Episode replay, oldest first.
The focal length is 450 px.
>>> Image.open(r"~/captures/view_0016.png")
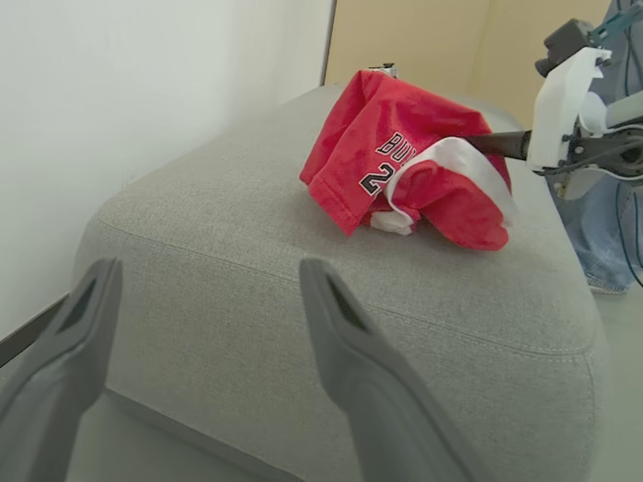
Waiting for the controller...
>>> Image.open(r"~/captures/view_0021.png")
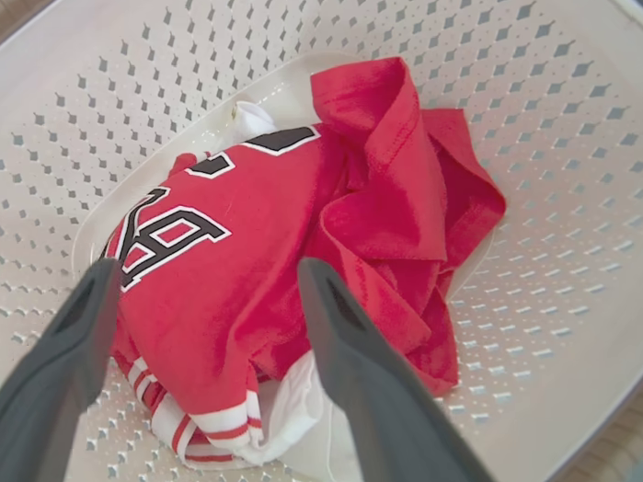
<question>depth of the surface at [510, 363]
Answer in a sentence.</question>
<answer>The photo places the surface at [510, 363] at a depth of 8.6 inches.</answer>
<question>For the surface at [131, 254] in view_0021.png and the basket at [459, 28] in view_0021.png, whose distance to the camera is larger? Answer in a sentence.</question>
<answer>Of the surface at [131, 254] in view_0021.png and the basket at [459, 28] in view_0021.png, the one farther from the camera is the basket at [459, 28] in view_0021.png.</answer>
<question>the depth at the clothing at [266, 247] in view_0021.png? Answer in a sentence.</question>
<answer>From the lens, the clothing at [266, 247] in view_0021.png is about 9.4 inches away.</answer>
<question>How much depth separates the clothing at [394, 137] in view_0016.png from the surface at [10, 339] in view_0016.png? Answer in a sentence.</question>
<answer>The extra depth of the surface at [10, 339] in view_0016.png over the clothing at [394, 137] in view_0016.png is 8.0 inches.</answer>
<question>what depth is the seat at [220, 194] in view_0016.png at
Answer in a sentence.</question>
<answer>The distance between the lens and the seat at [220, 194] in view_0016.png is 21.4 inches.</answer>
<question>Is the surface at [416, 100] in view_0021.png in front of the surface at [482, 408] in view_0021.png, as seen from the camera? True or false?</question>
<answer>false</answer>
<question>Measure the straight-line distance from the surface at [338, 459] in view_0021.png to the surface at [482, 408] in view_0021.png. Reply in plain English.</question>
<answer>Straight-line distance, the surface at [338, 459] in view_0021.png to the surface at [482, 408] in view_0021.png: 2.5 inches.</answer>
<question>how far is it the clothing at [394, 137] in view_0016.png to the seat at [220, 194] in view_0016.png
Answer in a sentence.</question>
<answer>The straight-line distance between the clothing at [394, 137] in view_0016.png and the seat at [220, 194] in view_0016.png is 8.8 inches.</answer>
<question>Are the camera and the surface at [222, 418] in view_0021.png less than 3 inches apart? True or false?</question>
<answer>false</answer>
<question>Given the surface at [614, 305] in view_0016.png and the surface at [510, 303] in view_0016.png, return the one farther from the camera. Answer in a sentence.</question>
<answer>Of the surface at [614, 305] in view_0016.png and the surface at [510, 303] in view_0016.png, the camera is farther from the surface at [614, 305] in view_0016.png.</answer>
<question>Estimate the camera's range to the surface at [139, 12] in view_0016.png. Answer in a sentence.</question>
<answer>The depth at the surface at [139, 12] in view_0016.png is 30.2 inches.</answer>
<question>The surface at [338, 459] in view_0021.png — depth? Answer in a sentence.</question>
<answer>The surface at [338, 459] in view_0021.png sits 7.6 inches from the camera.</answer>
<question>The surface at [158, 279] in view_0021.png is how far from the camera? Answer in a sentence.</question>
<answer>Looking through the camera, the surface at [158, 279] in view_0021.png is about 8.6 inches away.</answer>
